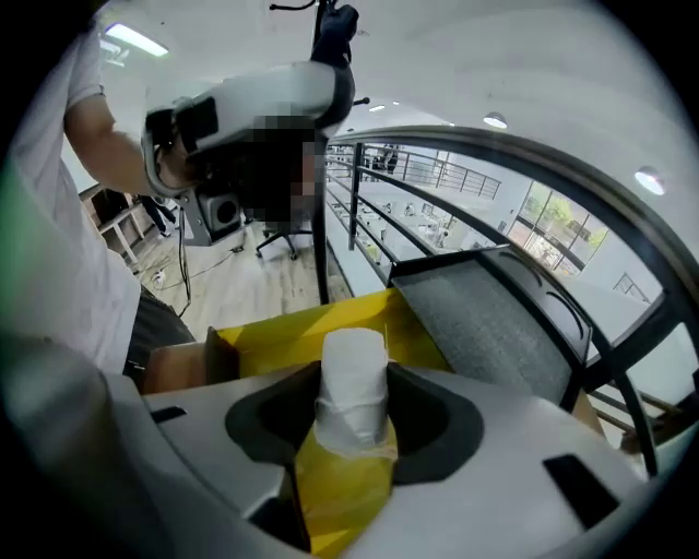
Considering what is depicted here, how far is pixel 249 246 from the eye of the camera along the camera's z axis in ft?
5.497

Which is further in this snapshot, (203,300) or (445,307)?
(203,300)

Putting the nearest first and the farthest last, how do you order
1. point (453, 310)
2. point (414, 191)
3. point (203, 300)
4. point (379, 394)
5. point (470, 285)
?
1. point (379, 394)
2. point (453, 310)
3. point (470, 285)
4. point (414, 191)
5. point (203, 300)

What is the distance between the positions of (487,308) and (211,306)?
5.110 ft

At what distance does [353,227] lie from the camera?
1383 millimetres

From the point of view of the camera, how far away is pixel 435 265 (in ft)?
0.582

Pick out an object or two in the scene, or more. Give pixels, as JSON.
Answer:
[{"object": "yellow box", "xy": [304, 333]}]

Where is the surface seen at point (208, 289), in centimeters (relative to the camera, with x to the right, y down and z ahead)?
(-123.9, 6.7, 117.4)

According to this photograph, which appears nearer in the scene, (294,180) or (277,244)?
(294,180)

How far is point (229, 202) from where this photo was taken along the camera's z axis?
0.104 metres

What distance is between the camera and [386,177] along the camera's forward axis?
72.9cm

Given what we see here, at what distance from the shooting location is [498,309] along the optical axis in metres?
0.140

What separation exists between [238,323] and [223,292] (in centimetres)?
39.3

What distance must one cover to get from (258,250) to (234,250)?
0.355 metres

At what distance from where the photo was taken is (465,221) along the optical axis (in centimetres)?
41.0

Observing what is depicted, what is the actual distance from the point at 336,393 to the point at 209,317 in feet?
4.592

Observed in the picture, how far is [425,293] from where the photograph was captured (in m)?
0.155

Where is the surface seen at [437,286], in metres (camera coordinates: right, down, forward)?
(0.091, 0.005, 0.162)
